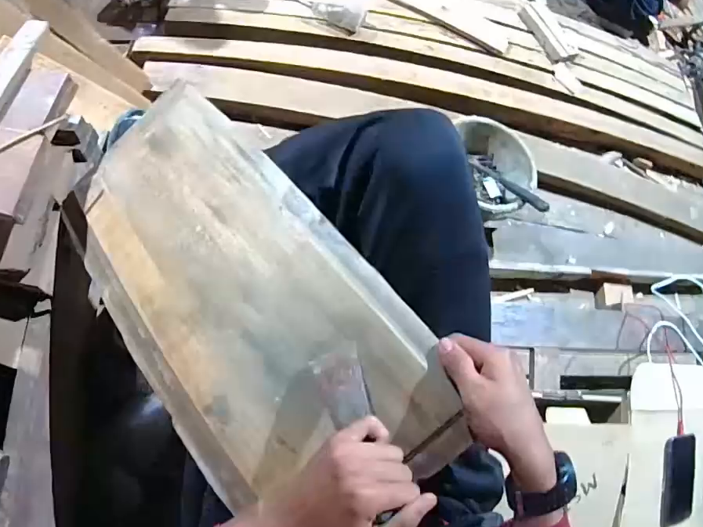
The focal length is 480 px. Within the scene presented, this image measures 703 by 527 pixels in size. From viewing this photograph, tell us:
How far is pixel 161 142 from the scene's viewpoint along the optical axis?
574 millimetres

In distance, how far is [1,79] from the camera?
502 mm

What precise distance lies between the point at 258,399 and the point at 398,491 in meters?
0.183

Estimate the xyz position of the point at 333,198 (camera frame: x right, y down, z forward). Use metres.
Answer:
(-0.017, -0.065, 0.481)

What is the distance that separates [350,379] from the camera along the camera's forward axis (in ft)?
1.356

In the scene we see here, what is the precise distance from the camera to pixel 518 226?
57.59 inches

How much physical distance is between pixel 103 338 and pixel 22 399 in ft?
0.859

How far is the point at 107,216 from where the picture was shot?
0.579m

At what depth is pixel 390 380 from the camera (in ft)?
1.361

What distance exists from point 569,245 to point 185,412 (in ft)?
4.325

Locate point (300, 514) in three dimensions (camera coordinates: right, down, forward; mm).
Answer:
(-33, 190, 327)

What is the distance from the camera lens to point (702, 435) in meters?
0.660

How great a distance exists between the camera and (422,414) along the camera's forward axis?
1.326 ft

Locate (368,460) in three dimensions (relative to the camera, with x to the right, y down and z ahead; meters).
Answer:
(0.016, 0.145, 0.335)

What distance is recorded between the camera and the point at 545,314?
2.707 feet

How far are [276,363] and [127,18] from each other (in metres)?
1.649
